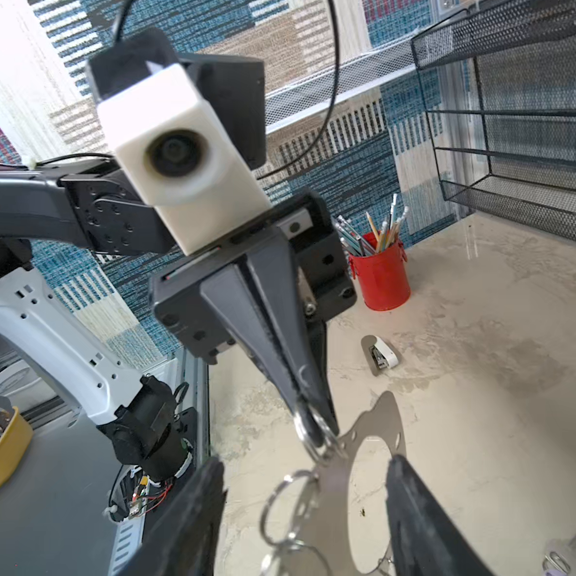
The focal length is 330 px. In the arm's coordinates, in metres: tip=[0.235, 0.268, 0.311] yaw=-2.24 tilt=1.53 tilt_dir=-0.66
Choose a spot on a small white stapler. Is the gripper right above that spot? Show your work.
Small white stapler: at (380, 353)
Going straight down, the gripper lands: below the picture
Gap right in the picture ≈ 0.021 m
Gap up in the picture ≈ 0.341 m
Picture right, in the arm's axes = (cos(yaw), sin(yaw)) = (cos(-2.24), sin(-2.24)) = (-0.620, -0.784)
Picture up, in the arm's axes = (-sin(yaw), cos(yaw)) = (0.784, -0.620)
Move = gap right * picture right + gap up * picture up = 0.021 * (-0.620, -0.784) + 0.341 * (0.784, -0.620) = (0.254, -0.228) m
Target = tip + move = (0.235, 0.268) + (0.254, -0.228) = (0.489, 0.040) m
Length of the move = sqrt(0.254^2 + (-0.228)^2) = 0.341 m
Lined up (within 0.02 m)? 0.341 >= 0.02, so no
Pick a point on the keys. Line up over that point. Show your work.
Keys: at (565, 552)
Going straight down, the gripper lands: below the picture
Gap right in the picture ≈ 0.128 m
Gap up in the picture ≈ 0.083 m
Picture right, in the arm's axes = (cos(yaw), sin(yaw)) = (cos(-2.24), sin(-2.24)) = (-0.620, -0.784)
Picture up, in the arm's axes = (-sin(yaw), cos(yaw)) = (0.784, -0.620)
Move = gap right * picture right + gap up * picture up = 0.128 * (-0.620, -0.784) + 0.083 * (0.784, -0.620) = (-0.014, -0.152) m
Target = tip + move = (0.235, 0.268) + (-0.014, -0.152) = (0.221, 0.116) m
Length of the move = sqrt((-0.014)^2 + (-0.152)^2) = 0.153 m
Lined up before moving (within 0.02 m)? 0.153 >= 0.02, so no
